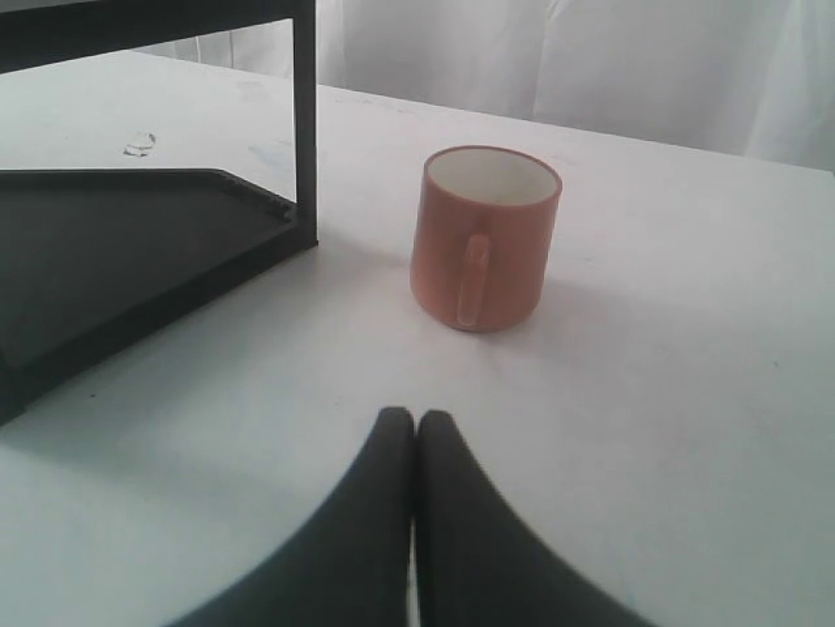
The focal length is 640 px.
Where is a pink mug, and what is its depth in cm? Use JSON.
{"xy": [488, 199], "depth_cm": 35.9}
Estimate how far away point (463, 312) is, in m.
0.378
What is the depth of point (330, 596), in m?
0.063
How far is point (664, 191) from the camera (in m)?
0.592
